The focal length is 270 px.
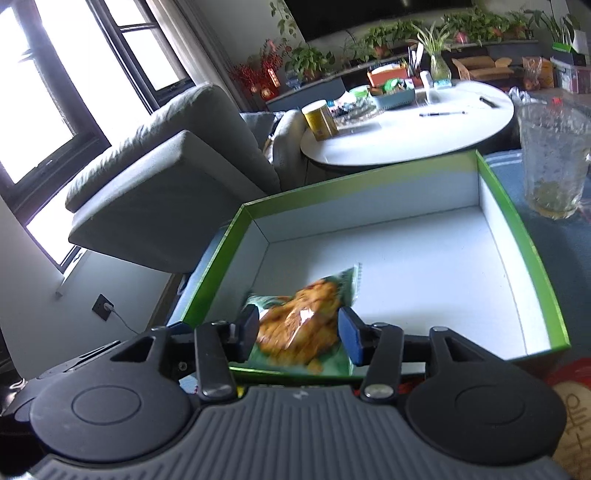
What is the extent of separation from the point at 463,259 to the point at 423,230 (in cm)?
5.3

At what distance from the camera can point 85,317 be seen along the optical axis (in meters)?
0.742

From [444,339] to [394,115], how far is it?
793 millimetres

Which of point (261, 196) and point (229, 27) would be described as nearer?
point (261, 196)

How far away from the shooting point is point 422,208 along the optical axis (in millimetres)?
251

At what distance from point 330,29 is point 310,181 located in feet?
5.438

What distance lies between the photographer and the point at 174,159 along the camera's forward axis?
382 mm

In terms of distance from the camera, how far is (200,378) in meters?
0.060

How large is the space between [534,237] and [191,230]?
61.2 cm

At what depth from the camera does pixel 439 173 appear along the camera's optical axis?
0.222 meters

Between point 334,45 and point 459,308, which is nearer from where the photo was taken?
point 459,308

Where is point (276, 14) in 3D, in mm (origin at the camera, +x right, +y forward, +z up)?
(-164, 1531, 1755)

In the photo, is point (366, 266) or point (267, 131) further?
point (267, 131)

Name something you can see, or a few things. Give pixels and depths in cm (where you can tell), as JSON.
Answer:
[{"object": "box", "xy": [369, 185], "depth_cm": 24.9}, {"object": "glass mug", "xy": [550, 159]}, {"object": "green bag", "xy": [303, 329]}]

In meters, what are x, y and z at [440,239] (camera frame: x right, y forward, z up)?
(0.130, 0.227, 0.005)

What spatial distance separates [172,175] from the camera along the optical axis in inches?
15.95

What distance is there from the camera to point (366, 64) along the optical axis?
163.2cm

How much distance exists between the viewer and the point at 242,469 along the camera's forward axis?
0.109 ft
